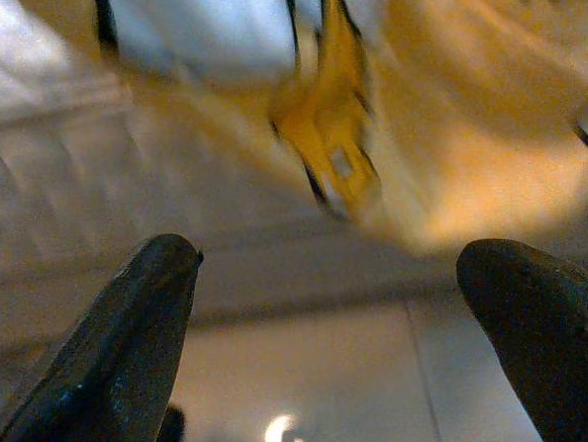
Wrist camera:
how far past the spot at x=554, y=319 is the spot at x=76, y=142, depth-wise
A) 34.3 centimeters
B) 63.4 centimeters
A) 34.3 centimeters
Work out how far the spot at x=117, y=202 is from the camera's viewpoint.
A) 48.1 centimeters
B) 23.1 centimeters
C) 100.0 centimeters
A) 48.1 centimeters
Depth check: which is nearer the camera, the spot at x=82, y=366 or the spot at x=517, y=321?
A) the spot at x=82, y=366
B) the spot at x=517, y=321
A) the spot at x=82, y=366
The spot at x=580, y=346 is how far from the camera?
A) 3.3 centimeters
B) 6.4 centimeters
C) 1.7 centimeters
B) 6.4 centimeters
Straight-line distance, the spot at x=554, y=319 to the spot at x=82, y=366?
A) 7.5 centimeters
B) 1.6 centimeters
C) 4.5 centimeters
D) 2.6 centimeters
A) 7.5 centimeters
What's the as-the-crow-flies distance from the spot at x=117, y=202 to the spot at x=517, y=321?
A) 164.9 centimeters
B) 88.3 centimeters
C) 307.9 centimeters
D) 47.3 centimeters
D) 47.3 centimeters
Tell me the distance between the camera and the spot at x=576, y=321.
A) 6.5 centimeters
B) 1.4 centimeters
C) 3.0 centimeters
A) 6.5 centimeters
